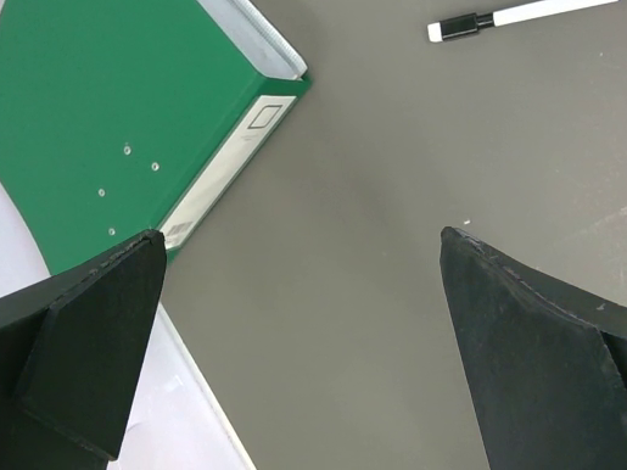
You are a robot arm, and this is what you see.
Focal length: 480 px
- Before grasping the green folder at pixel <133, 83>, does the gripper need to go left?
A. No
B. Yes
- B
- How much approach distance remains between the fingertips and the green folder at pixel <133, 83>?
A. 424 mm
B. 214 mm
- B
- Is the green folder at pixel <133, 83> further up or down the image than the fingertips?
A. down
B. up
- B
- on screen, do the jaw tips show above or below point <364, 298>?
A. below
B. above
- B
